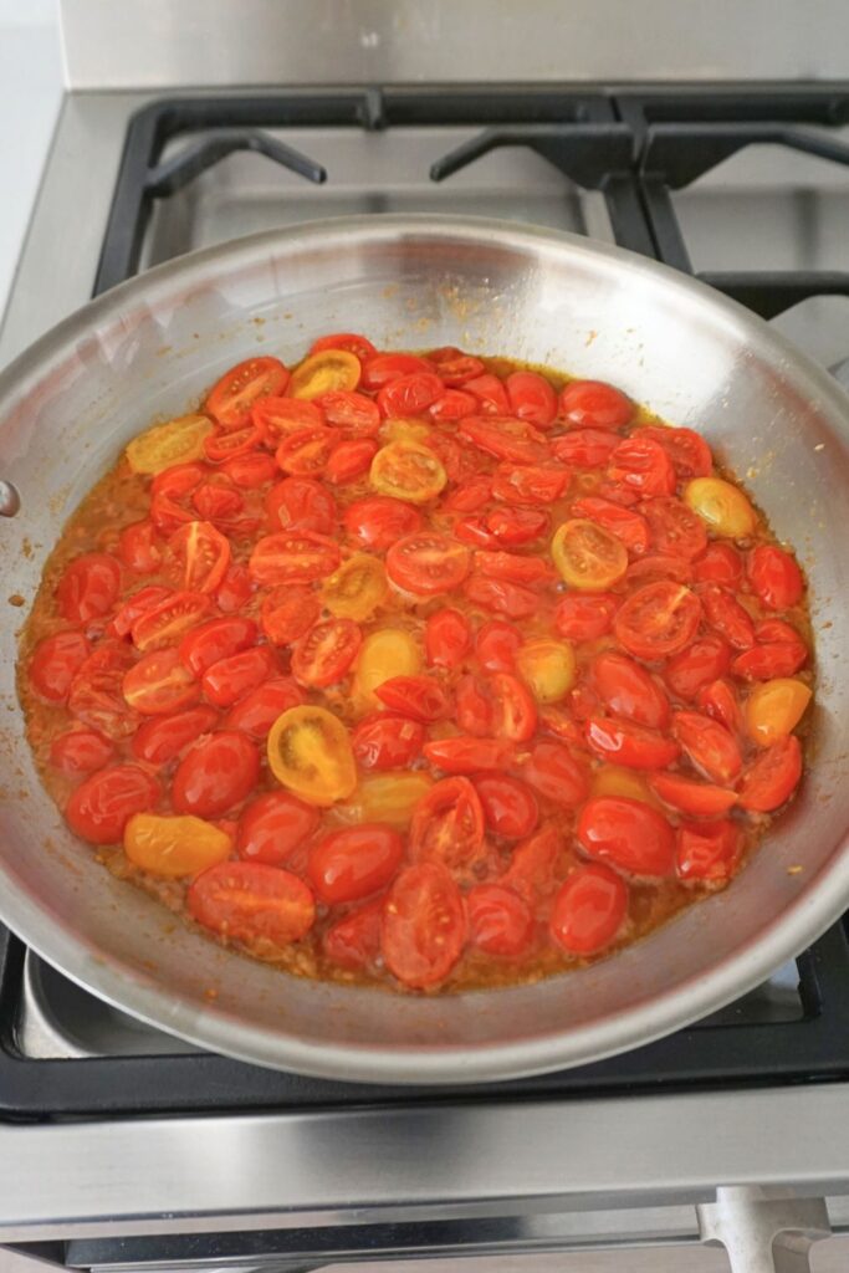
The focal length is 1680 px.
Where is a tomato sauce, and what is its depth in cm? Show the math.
Pixel: (420, 665)
Edges: (25, 645), (808, 684)
Size in the image = sqrt((808 - 25)^2 + (684 - 645)^2) = 784 px
Actual size ≈ 24.0 cm
Depth = focal length * actual size / size in the image = 1680 * 24.0 / 784 = 51.4 cm
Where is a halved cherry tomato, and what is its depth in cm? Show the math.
Pixel: (252, 903)
Edges: (188, 893), (315, 914)
Size in the image = sqrt((315 - 188)^2 + (914 - 893)^2) = 129 px
Actual size ≈ 3.5 cm
Depth = focal length * actual size / size in the image = 1680 * 3.5 / 129 = 45.6 cm
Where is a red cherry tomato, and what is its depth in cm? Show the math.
Pixel: (423, 925)
Edges: (418, 988), (428, 862)
Size in the image = sqrt((428 - 418)^2 + (988 - 862)^2) = 126 px
Actual size ≈ 3.4 cm
Depth = focal length * actual size / size in the image = 1680 * 3.4 / 126 = 45.3 cm
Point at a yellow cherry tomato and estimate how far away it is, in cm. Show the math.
Pixel: (174, 844)
Edges: (123, 841), (230, 848)
Size in the image = sqrt((230 - 123)^2 + (848 - 841)^2) = 107 px
Actual size ≈ 3.0 cm
Depth = focal length * actual size / size in the image = 1680 * 3.0 / 107 = 47.1 cm
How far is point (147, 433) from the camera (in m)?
0.578
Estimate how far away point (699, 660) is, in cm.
52.0
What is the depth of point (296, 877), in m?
0.467
